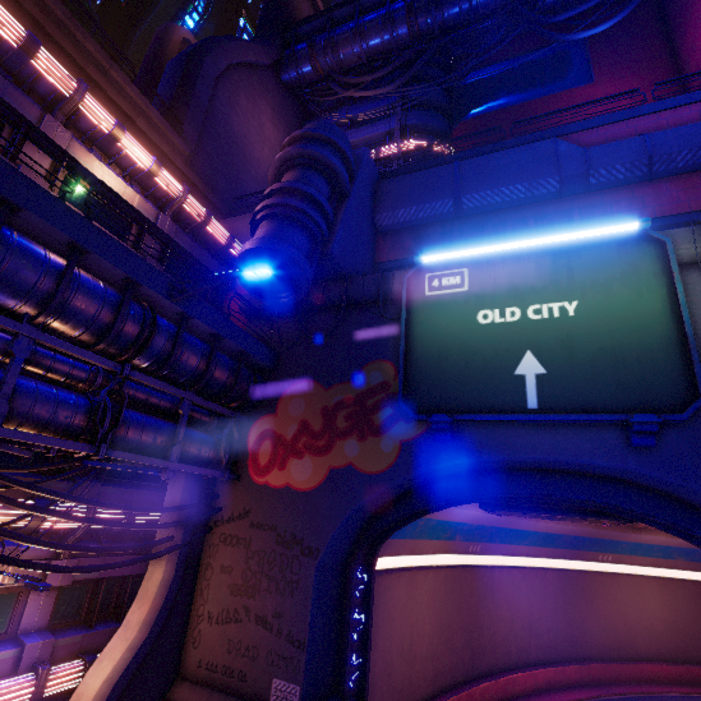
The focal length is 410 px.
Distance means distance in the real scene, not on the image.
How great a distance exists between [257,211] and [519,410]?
35.4 ft

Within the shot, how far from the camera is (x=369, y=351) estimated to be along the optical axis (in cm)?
1502

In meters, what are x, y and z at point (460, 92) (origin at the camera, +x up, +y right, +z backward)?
(20.75, 8.76, -33.57)

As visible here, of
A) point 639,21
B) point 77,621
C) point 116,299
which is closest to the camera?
point 116,299

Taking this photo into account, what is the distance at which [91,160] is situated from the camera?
14.8 m

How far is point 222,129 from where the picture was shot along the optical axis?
26817 mm

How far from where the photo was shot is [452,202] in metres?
18.1

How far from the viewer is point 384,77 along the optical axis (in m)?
35.9

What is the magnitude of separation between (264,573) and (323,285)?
10574 millimetres

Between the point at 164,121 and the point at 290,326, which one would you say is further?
the point at 164,121

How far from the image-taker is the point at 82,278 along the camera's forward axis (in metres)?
9.52

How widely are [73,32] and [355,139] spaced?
2169cm

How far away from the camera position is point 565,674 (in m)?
30.1

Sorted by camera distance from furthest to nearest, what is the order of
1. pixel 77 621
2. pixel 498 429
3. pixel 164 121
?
1. pixel 164 121
2. pixel 77 621
3. pixel 498 429

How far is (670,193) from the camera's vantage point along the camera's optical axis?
600 inches

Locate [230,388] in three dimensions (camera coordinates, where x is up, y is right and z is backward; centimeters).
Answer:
(-137, -430, -1437)

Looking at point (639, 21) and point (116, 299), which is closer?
point (116, 299)

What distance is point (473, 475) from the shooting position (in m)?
14.5

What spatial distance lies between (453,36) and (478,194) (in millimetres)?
19502

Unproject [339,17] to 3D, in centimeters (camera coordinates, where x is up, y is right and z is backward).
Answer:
(2631, -99, -3265)

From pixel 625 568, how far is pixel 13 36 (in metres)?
51.4

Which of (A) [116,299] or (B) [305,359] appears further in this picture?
(B) [305,359]

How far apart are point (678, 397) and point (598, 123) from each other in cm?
1273
